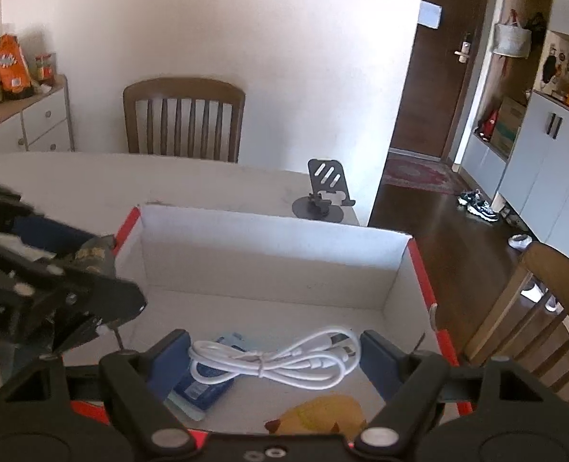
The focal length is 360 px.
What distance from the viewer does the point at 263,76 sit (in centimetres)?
119.5

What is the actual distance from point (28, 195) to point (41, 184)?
41 millimetres

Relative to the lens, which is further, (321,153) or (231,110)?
(321,153)

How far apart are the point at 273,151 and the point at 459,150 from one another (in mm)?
2171

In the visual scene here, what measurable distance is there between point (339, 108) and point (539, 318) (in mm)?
1467

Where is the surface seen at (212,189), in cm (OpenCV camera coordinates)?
(-12.1, -7.0, 59.2)

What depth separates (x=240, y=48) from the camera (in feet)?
3.715

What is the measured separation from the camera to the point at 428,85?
104.57 inches

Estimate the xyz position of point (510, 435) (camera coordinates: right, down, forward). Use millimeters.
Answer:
(42, 36, 47)

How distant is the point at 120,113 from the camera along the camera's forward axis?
1.255 meters

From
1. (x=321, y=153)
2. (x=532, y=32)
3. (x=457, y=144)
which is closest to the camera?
(x=321, y=153)

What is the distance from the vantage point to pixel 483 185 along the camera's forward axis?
97.89 inches

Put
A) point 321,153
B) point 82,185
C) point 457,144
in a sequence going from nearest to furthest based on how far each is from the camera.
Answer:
point 82,185 → point 321,153 → point 457,144

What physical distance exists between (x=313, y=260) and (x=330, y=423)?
6.79 inches

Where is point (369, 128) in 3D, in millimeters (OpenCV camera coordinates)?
(326, -394, 1297)

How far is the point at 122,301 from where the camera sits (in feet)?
0.466

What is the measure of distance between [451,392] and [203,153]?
4.364 ft

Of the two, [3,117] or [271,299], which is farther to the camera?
[3,117]

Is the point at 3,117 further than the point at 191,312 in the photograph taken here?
Yes

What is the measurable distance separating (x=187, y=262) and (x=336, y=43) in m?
1.057

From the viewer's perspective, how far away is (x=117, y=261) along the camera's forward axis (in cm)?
28.2

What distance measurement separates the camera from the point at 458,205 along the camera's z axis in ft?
7.902

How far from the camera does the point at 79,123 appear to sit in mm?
1264
